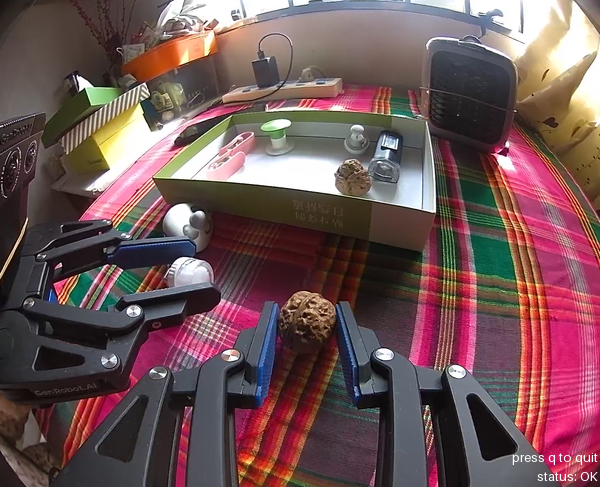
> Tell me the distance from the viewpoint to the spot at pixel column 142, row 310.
3.5 inches
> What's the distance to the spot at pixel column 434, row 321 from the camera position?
4.6 inches
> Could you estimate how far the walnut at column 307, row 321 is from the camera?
4.1 inches
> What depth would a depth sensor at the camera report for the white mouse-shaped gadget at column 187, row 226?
6.5 inches
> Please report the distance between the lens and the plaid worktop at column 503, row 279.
4.7 inches
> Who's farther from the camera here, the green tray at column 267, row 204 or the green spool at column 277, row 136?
the green spool
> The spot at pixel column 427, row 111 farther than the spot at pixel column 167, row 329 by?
3.7 inches
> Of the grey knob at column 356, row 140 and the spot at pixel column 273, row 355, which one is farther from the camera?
the grey knob at column 356, row 140
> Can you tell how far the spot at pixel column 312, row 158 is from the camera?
9.3 inches
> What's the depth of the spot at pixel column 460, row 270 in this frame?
5.2 inches
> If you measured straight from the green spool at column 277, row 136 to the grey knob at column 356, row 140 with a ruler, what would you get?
3.3 inches
